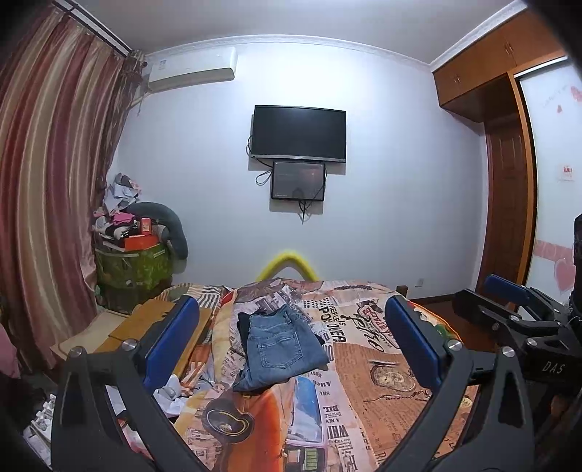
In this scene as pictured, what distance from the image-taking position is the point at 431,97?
1623 millimetres

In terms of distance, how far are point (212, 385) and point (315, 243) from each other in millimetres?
1402

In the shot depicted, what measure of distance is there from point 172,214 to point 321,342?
147.9cm

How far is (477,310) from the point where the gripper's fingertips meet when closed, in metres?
0.122

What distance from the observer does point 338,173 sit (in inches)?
67.21

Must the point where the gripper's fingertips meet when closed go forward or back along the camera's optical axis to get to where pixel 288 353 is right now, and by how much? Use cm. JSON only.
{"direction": "forward", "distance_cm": 39.3}

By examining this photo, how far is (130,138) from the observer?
1555 millimetres

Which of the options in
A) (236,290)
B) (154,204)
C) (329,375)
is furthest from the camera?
(154,204)

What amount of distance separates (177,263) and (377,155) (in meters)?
1.930

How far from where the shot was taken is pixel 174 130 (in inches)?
62.48

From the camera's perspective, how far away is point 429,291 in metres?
1.929

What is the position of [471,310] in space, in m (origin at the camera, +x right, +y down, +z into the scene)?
(0.115, 0.049, 0.104)

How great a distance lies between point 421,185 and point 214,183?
1.783 meters

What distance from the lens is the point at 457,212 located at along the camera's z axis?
5.944ft

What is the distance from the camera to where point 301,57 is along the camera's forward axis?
1.529 meters

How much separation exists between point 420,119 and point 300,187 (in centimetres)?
136.3

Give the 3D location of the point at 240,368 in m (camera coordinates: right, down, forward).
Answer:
(-0.150, 0.391, 0.555)

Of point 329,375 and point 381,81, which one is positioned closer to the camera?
point 329,375

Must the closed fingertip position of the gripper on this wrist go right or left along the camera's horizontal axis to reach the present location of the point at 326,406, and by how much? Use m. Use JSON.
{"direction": "right", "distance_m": 0.066}

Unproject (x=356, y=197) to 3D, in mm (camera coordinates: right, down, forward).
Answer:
(515, -299, 1743)

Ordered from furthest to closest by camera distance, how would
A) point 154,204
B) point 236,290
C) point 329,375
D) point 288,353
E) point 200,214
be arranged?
point 200,214 > point 154,204 > point 236,290 > point 288,353 > point 329,375

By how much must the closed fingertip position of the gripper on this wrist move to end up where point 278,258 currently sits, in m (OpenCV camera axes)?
(-0.107, 0.155, 1.637)

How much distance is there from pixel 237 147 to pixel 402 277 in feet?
6.032

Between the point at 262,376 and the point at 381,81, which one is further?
the point at 381,81

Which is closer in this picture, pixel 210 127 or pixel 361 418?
pixel 361 418

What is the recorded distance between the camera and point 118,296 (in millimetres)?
1370

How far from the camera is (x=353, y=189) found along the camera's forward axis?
1732 mm
